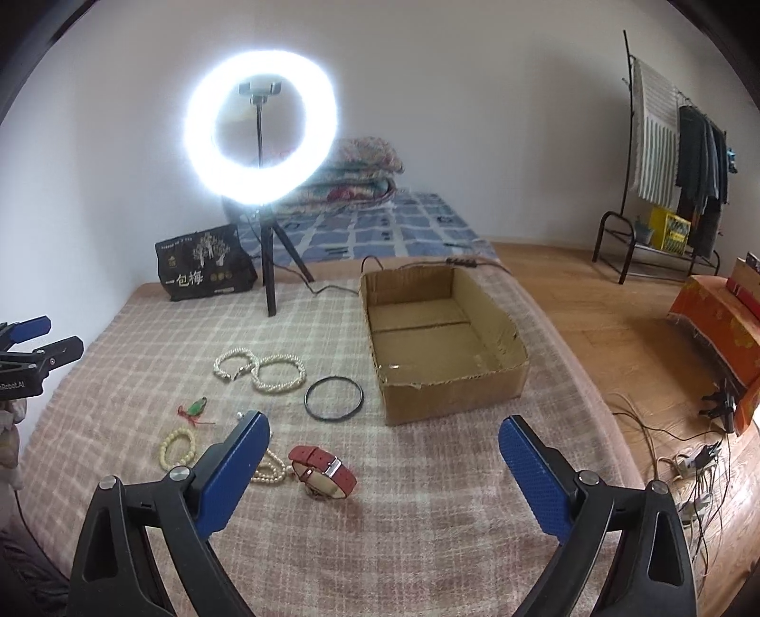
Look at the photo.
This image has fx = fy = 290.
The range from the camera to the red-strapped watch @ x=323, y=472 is 21.2 cm.
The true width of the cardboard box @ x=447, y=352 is 19.3 cm.
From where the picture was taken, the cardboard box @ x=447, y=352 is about 39.1 cm away.
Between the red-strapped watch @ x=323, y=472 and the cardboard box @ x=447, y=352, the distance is 24.0 cm.
